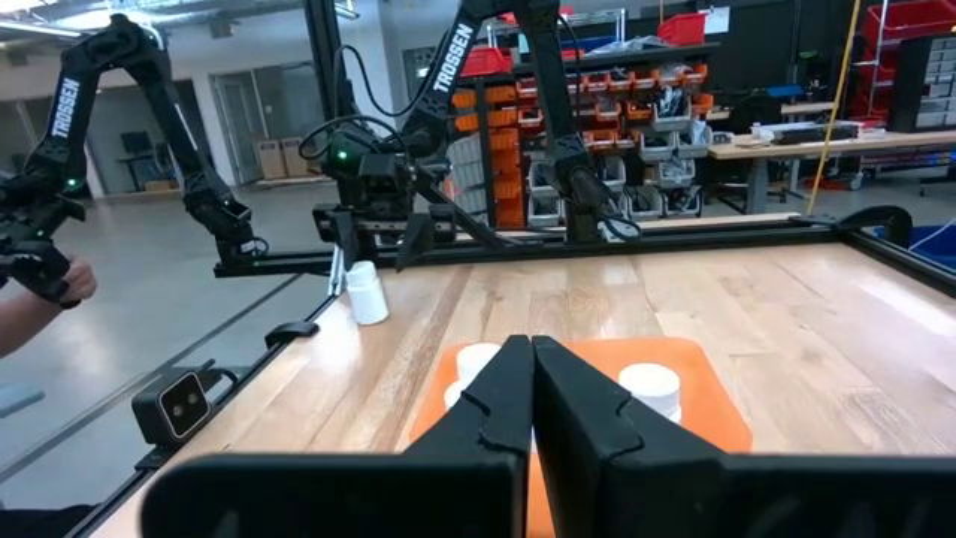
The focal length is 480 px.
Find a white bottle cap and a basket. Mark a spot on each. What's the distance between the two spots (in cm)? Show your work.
White bottle cap: pixel (652, 381), depth ≈ 30.1 cm
Basket: pixel (681, 29), depth ≈ 226.8 cm
Offset across the image ≈ 148.4 cm
Depth offset = 226.8 - 30.1 = 196.7 cm
Total distance = √(offset across the image² + depth offset²) = √(148.4² + 196.7²) = 246.4 cm
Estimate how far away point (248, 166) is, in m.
4.733
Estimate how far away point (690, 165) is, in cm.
231.3
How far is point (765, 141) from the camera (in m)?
2.275
